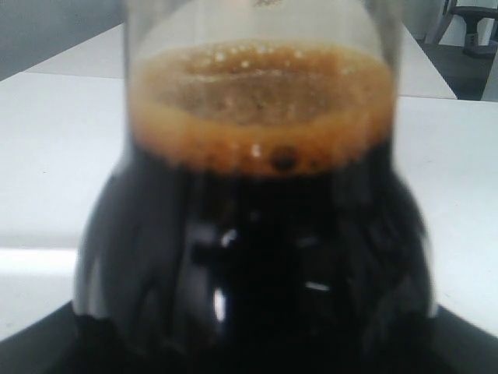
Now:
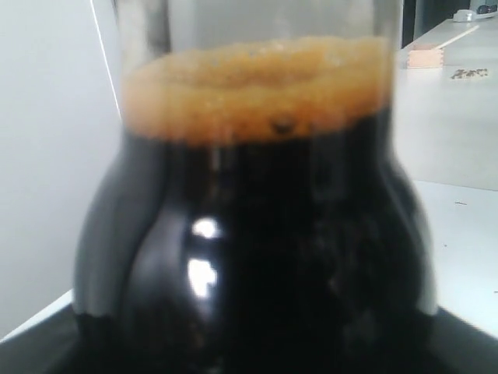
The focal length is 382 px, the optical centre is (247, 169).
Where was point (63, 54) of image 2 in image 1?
out of view
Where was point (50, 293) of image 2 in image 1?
out of view
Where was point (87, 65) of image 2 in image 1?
out of view
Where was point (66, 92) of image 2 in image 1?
out of view
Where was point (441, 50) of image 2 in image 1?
out of view
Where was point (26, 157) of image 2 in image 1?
out of view
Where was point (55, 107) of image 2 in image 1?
out of view
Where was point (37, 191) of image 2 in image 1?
out of view
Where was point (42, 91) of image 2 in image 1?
out of view
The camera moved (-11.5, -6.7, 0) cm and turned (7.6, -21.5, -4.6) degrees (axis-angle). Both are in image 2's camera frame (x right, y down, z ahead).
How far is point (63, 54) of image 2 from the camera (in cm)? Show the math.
Same point in image 1: out of view, so can't triangulate
Estimated depth ≈ 78.0 cm
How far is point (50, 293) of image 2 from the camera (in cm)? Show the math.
Same point in image 1: out of view, so can't triangulate
Estimated depth ≈ 83.8 cm
